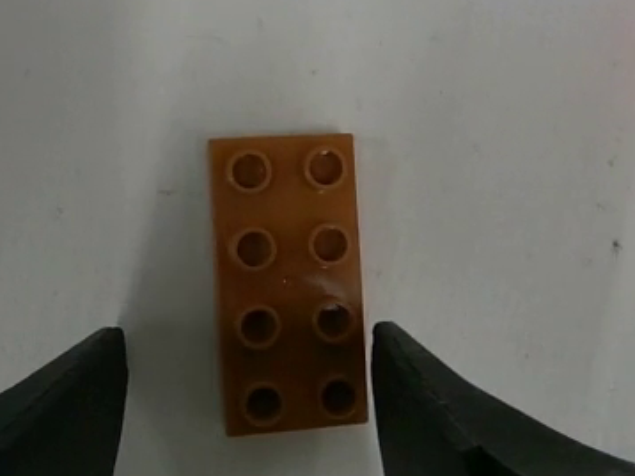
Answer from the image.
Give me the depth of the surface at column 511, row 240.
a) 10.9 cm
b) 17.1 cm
b) 17.1 cm
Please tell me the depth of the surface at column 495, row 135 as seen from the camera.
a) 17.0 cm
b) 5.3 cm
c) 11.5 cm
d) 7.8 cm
a) 17.0 cm
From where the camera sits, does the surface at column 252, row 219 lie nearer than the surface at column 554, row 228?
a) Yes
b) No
a) Yes
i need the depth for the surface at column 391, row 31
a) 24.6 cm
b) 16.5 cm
b) 16.5 cm
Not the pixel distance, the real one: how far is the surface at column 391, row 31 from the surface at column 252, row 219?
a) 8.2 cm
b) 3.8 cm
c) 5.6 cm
c) 5.6 cm
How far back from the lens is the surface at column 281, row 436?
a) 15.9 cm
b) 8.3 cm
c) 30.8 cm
a) 15.9 cm
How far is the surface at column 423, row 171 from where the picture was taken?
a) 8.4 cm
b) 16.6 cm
b) 16.6 cm
